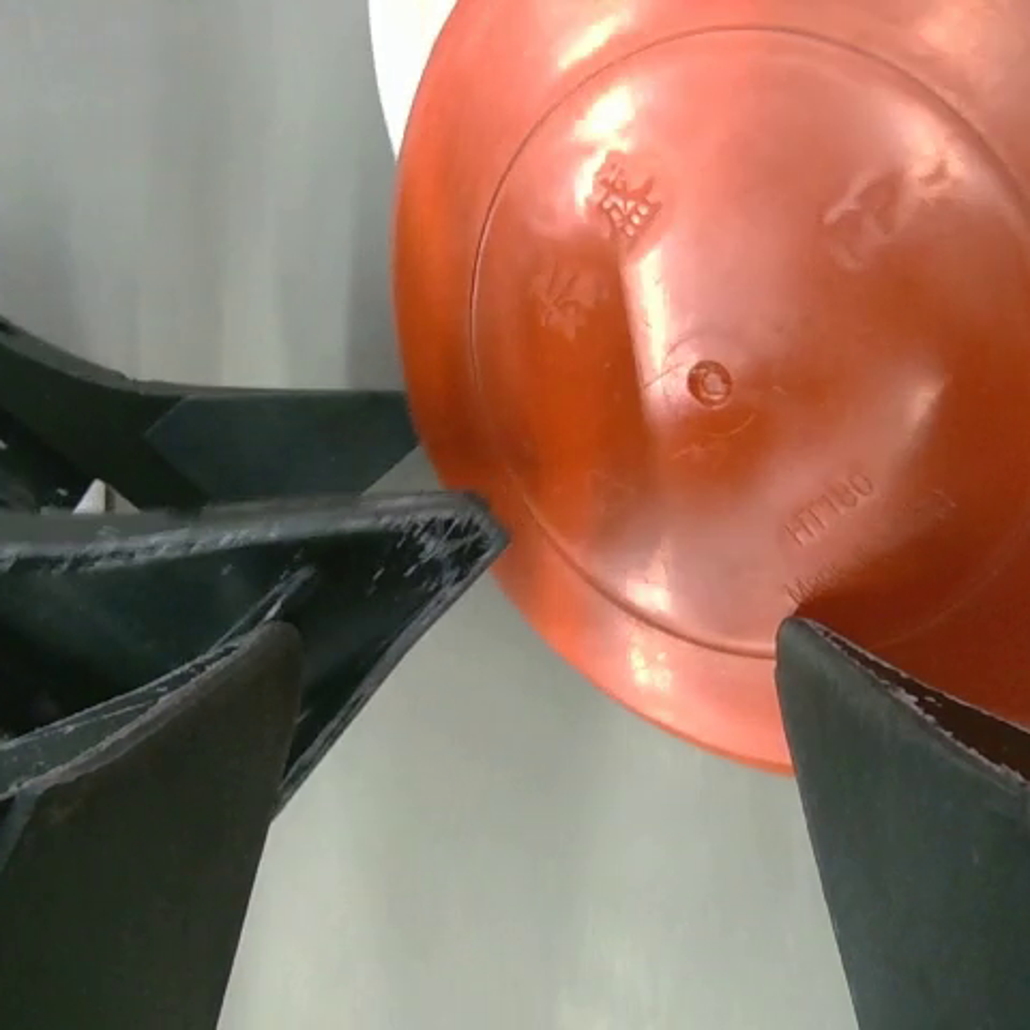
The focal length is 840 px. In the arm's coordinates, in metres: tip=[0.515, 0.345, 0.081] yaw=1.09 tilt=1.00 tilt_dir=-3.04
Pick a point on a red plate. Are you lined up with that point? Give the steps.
Red plate: pixel (822, 312)
Going straight down, the gripper lands at: (606, 617)
Offset right in the picture ≈ 0.046 m
Offset up in the picture ≈ 0.053 m
Picture right, in the arm's axes = (cos(yaw), sin(yaw)) = (cos(1.09), sin(1.09)) = (0.462, 0.887)
Picture up, in the arm's axes = (-sin(yaw), cos(yaw)) = (-0.887, 0.462)
Move = offset right · picture right + offset up · picture up = 0.046 · (0.462, 0.887) + 0.053 · (-0.887, 0.462) = (-0.026, 0.065) m
Target = tip + move = (0.515, 0.345) + (-0.026, 0.065) = (0.489, 0.410) m
Length of the move = √((-0.026)² + 0.065²) = 0.070 m
Lined up (within 0.02 m)? 0.070 ≥ 0.02, so no
